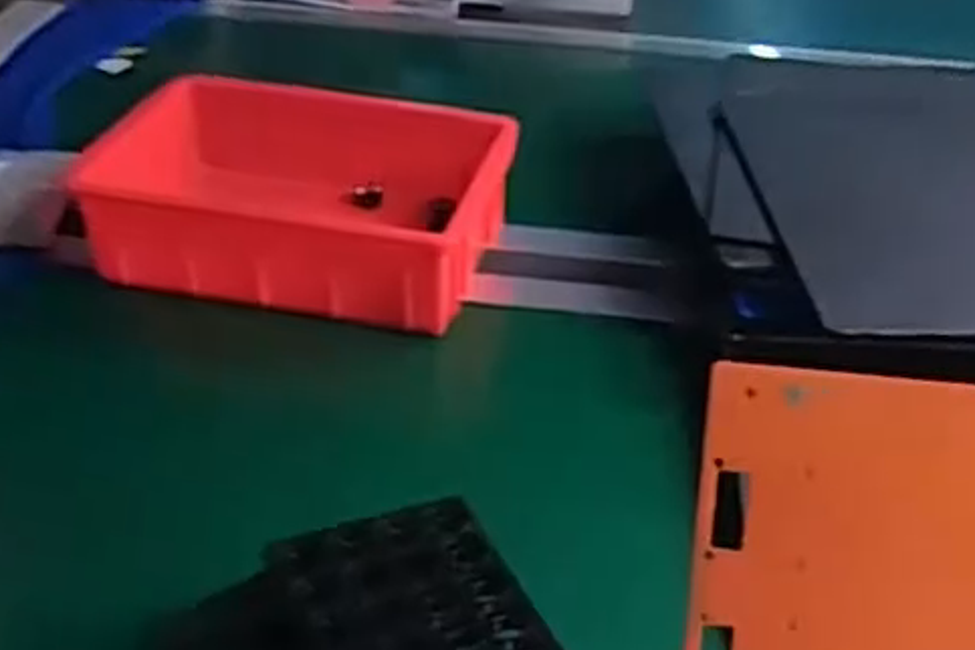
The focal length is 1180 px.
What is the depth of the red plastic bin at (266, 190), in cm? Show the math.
Edges: (73, 164), (501, 232)
Actual size ≈ 34.0 cm
Apparent size = √((501 − 73)² + (232 − 164)²) = 433 px
Distance = focal length × actual size / apparent size = 1180 × 34.0 / 433 = 92.7 cm
